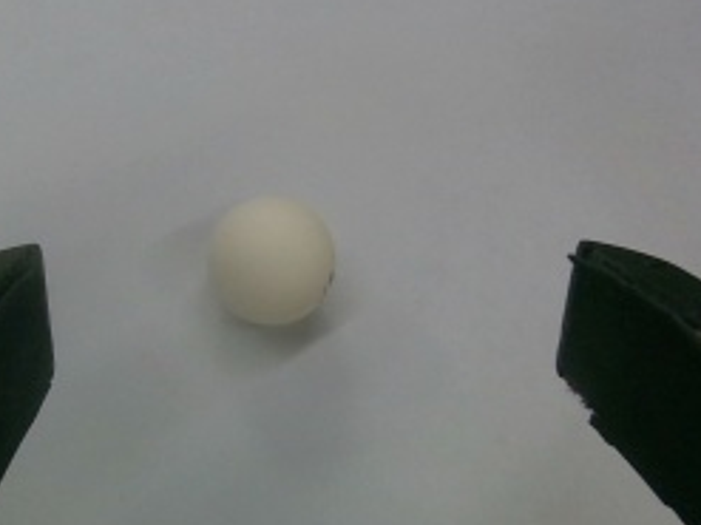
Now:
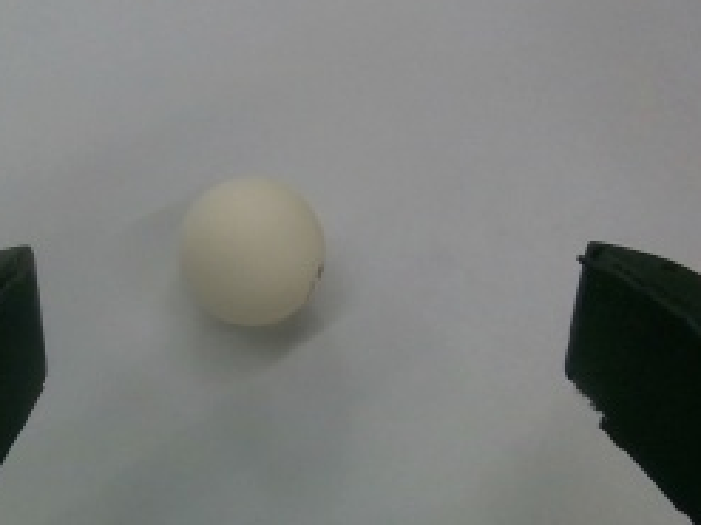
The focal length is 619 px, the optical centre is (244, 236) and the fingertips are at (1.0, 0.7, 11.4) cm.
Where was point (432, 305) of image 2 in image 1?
[432, 312]
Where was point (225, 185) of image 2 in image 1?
[248, 204]
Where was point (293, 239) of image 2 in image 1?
[308, 250]
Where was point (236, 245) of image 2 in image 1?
[259, 253]
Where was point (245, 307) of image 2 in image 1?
[265, 309]
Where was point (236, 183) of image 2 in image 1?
[258, 201]
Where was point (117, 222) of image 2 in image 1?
[144, 235]
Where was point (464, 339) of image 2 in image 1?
[460, 342]
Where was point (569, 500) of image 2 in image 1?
[559, 489]
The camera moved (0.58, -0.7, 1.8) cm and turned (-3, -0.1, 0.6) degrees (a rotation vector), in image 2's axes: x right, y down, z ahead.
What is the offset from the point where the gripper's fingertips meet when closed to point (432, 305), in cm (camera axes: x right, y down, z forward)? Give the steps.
In image 1: (432, 312)
Lens distortion: small
Without the rotation = (432, 312) rotated by (3, 0.1, -0.6) degrees = (433, 277)
Parallax in y = 277 - 305 = -28 px
Pixels from centre = 277 - 236 = 41 px
Depth = (focal length * move down - pixels from centre * move ahead) / parallax = (619 * (-0.7) - 41 * 1.8) / (-28) = (-433.3 - 73.8) / (-28) = -507.1 / (-28) = 18.1 cm
Right of the camera = (x - centre x) * depth / focal length = (432 - 244) * 18.1 / 619 = 5.5 cm
Down from the camera = (y - centre y) * depth / focal length = (305 - 236) * 18.1 / 619 = 2.0 cm
From the fingertips = (right, down, depth) - fingertips = (5.5, 2.0, 18.1) - (1.0, 0.7, 11.4) = (4.5, 1.3, 6.7) cm
Between the fingers? no
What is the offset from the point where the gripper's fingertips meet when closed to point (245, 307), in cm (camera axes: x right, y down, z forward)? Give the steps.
In image 1: (265, 309)
Lens distortion: small
Without the rotation = (265, 309) rotated by (3, 0.1, -0.6) degrees = (267, 276)
Parallax in y = 276 - 307 = -31 px
Pixels from centre = 276 - 236 = 40 px
Depth = (focal length * move down - pixels from centre * move ahead) / parallax = (619 * (-0.7) - 40 * 1.8) / (-31) = (-433.3 - 72) / (-31) = -505.3 / (-31) = 16.3 cm
Right of the camera = (x - centre x) * depth / focal length = (245 - 244) * 16.3 / 619 = 0.0 cm
Down from the camera = (y - centre y) * depth / focal length = (307 - 236) * 16.3 / 619 = 1.9 cm
From the fingertips = (right, down, depth) - fingertips = (0.0, 1.9, 16.3) - (1.0, 0.7, 11.4) = (-1.0, 1.2, 4.9) cm
Between the fingers? no
